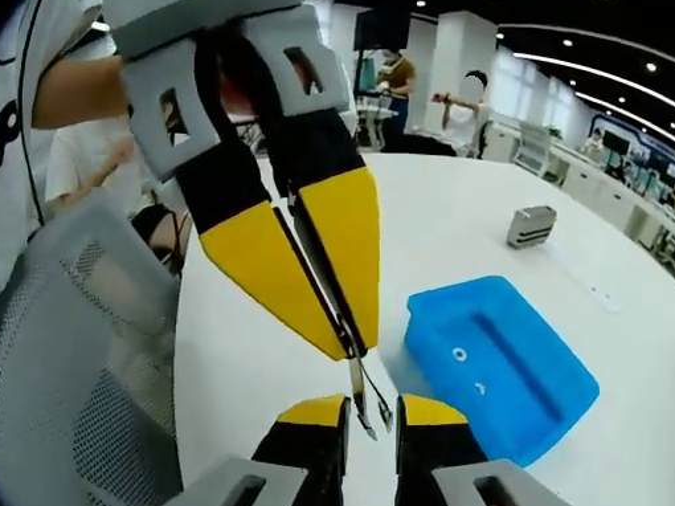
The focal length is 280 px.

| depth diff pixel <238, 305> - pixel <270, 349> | 0.041 metres |
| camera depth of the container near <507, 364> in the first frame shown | 0.223 metres |
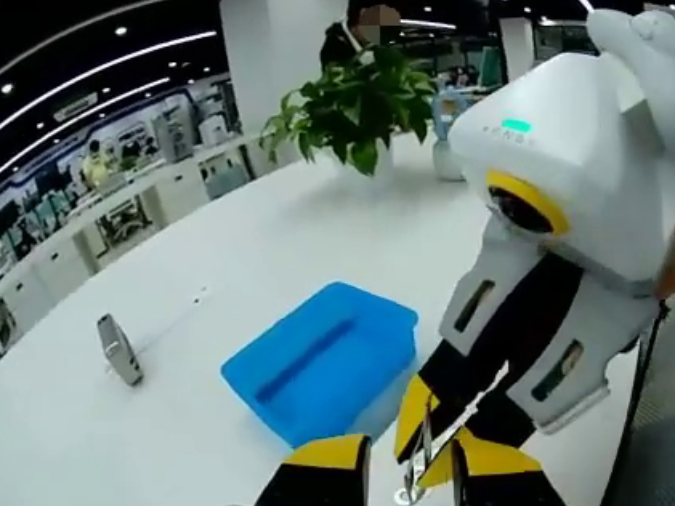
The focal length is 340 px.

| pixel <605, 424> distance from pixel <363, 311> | 0.275 metres |
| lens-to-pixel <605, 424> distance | 0.186 metres |
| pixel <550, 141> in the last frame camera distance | 0.062 metres |
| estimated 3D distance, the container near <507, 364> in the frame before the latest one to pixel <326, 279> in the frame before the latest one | 0.245 metres |
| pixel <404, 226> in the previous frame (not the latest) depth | 0.441 metres |
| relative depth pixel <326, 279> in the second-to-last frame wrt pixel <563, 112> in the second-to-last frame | -3.553 metres |
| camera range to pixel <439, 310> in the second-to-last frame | 0.251 metres |
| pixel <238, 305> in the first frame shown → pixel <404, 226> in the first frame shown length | 0.283 metres |
